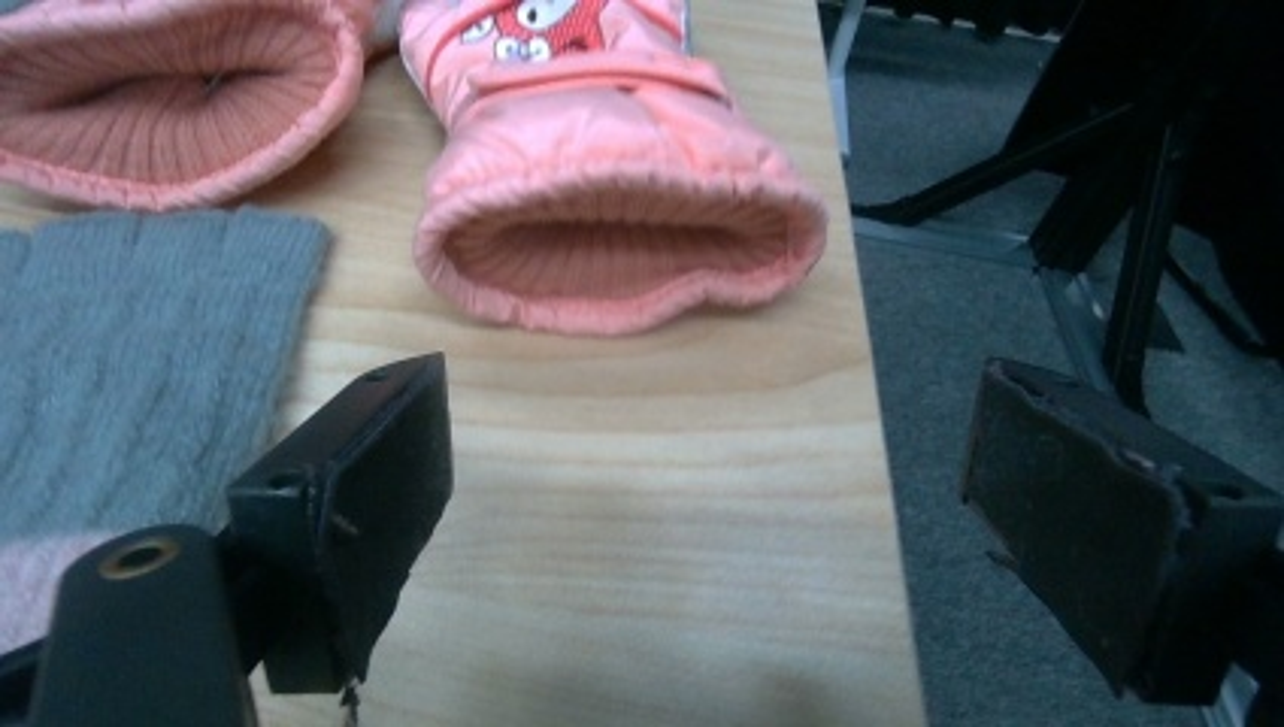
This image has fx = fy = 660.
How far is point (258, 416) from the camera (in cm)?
14.1
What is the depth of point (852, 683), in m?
0.12
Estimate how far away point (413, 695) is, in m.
0.12
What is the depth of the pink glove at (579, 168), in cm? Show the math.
Actual size ≈ 8.0 cm
Opposite edges: (434, 168), (791, 168)
Size in pixels = 791 − 434 = 357 px
Depth = focal length × actual size ÷ size in pixels = 660 × 8.0 ÷ 357 = 14.8 cm
